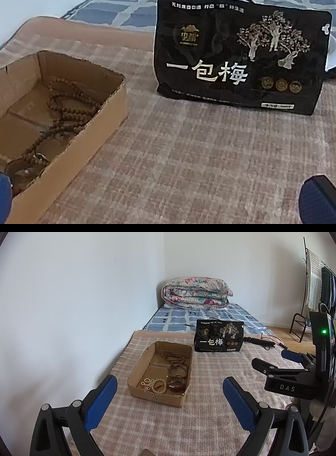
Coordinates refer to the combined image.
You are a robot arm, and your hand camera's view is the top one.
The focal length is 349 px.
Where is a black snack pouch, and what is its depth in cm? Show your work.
Location: (242, 55)
Opposite edges: (237, 106), (250, 0)
Size in pixels = √((250 − 237)² + (106 − 0)²) = 107 px
Physical size ≈ 14.5 cm
Distance from the camera = focal length × physical size ÷ size in pixels = 349 × 14.5 ÷ 107 = 47.3 cm
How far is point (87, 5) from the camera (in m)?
0.88
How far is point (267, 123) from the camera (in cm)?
44.6
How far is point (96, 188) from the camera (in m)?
0.36
